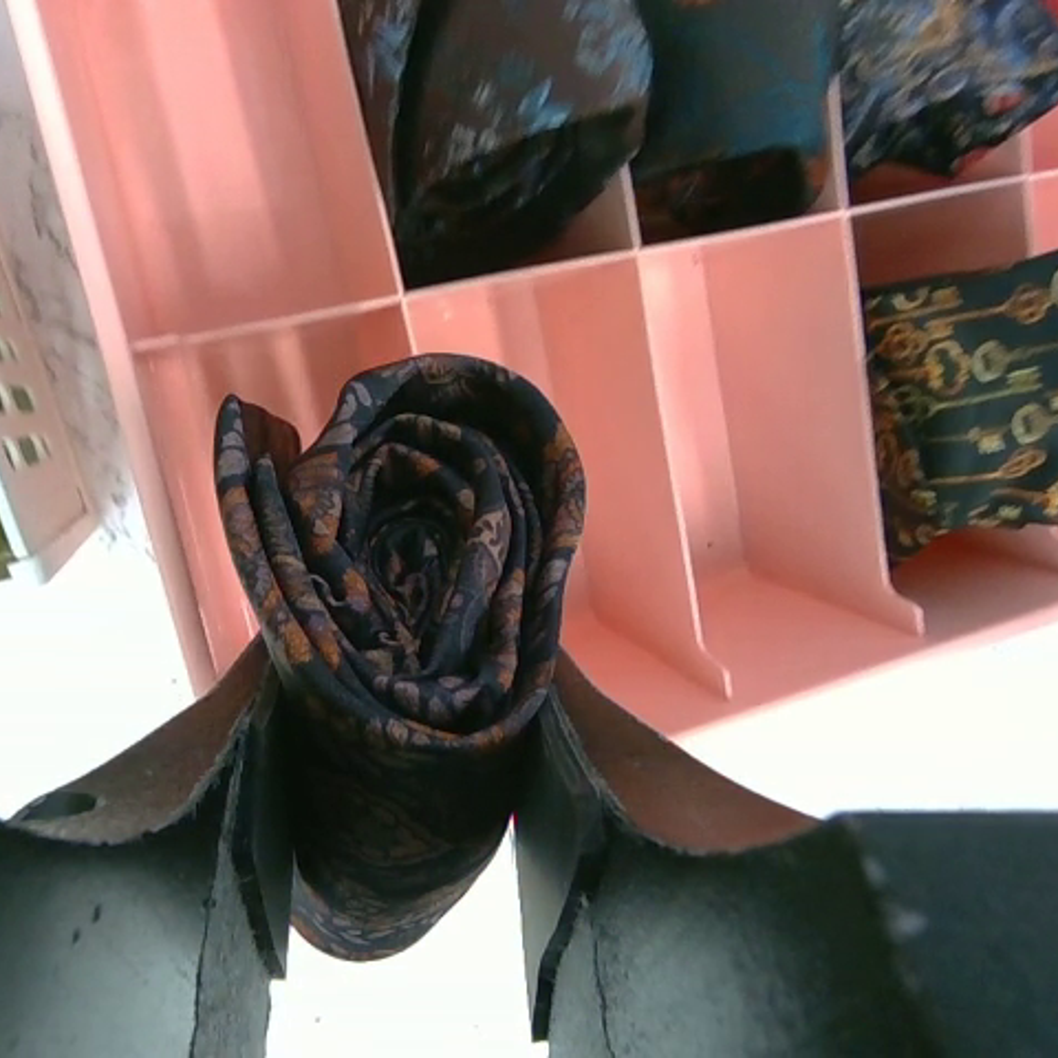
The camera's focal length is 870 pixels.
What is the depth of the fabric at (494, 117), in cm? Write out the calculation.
Actual span ≈ 5.5 cm
Edge pixels: (371, 145), (647, 84)
Span in pixels = √((647 − 371)² + (145 − 84)²) = 283 px
Depth = focal length × actual span ÷ span in pixels = 870 × 5.5 ÷ 283 = 16.9 cm
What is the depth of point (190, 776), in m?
0.083
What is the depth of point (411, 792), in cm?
10.9
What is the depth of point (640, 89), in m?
0.159
